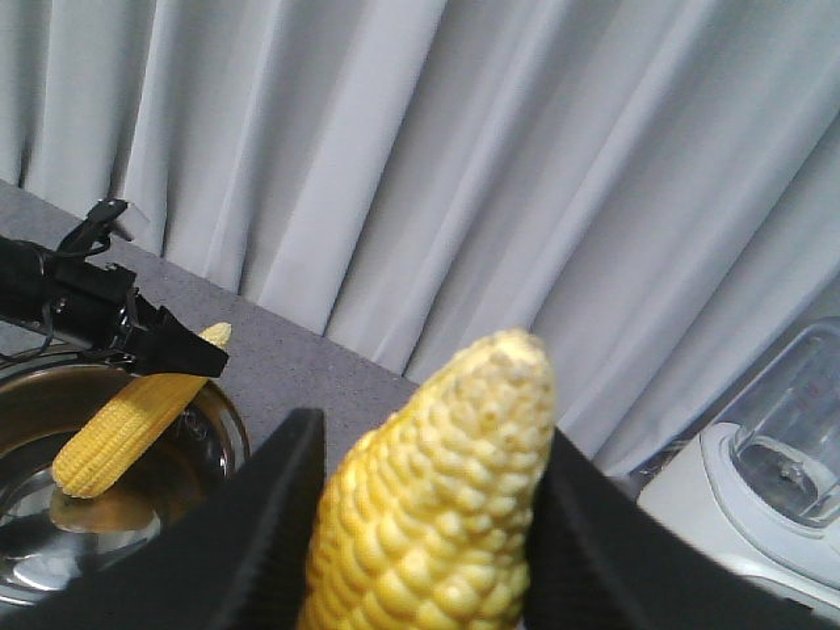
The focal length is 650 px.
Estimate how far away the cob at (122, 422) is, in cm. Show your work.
Actual size ≈ 5.0 cm
Edges: (105, 405), (148, 447)
Apparent size = √((148 - 105)² + (447 - 405)²) = 60 px
Distance from the camera = focal length × actual size / apparent size = 650 × 5.0 / 60 = 54.2 cm
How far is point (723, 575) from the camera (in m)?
0.069
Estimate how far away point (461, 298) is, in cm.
84.8
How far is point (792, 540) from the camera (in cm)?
64.9
